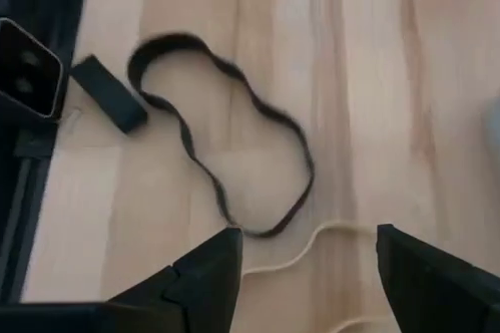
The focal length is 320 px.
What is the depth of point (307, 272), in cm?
17.2
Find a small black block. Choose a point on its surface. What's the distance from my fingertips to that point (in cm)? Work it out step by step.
Where the fingertips would meet: at (308, 237), depth ≈ 10.9 cm
Small black block: at (108, 92), depth ≈ 19.6 cm
Ahead = object depth − fingertip depth = 19.6 − 10.9 = 8.7 cm
Right of the fingertips ≈ -11.3 cm
Down from the fingertips ≈ -7.3 cm
Straight-line distance = √(ahead² + right² + down²) = √(8.7² + (-11.3)² + (-7.3)²) = 16.0 cm
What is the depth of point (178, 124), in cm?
20.1
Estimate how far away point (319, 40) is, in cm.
21.0
